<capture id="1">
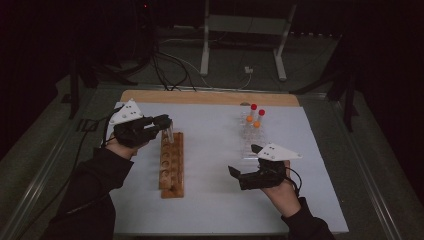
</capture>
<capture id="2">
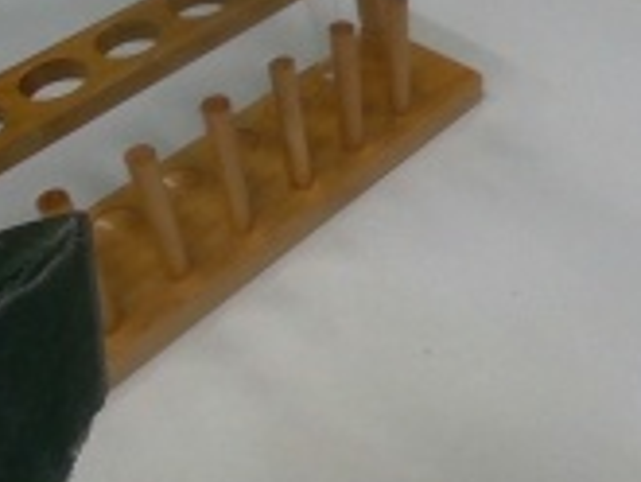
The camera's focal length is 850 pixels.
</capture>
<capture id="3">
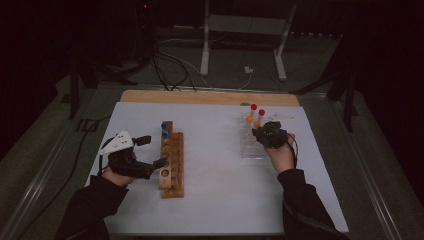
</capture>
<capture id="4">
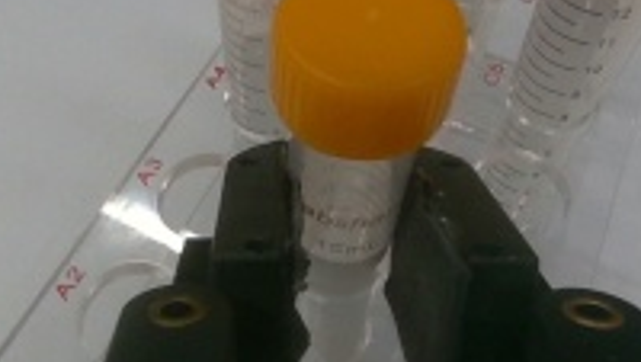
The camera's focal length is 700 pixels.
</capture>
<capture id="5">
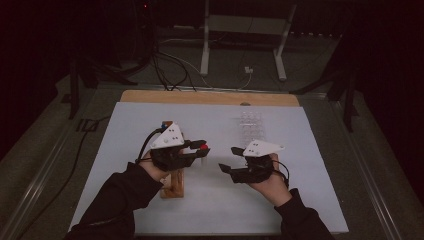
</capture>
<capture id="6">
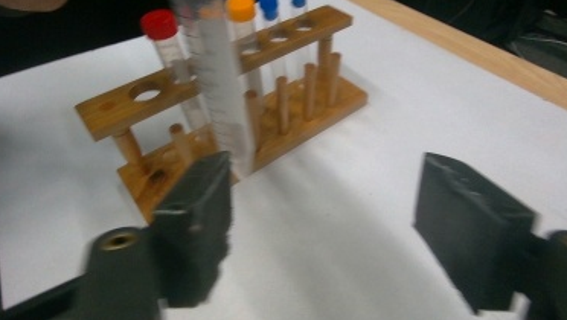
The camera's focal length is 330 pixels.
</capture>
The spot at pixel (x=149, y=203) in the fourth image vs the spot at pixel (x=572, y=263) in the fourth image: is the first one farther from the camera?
no
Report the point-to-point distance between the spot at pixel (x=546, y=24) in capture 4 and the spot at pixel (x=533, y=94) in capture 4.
1.5 centimetres
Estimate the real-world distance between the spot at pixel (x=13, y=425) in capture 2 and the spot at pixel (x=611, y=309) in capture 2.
25.6 centimetres
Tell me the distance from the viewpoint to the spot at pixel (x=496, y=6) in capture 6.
134.7 centimetres
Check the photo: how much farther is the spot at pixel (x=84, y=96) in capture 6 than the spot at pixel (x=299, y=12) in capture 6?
8.7 centimetres
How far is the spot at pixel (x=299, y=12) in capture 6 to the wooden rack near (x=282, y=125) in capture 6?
10.0 centimetres
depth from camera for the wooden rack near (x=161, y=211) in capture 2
28.5 centimetres
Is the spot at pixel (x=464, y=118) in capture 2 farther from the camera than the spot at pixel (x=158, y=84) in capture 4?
yes
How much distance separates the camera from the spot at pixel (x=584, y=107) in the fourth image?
12.7 centimetres
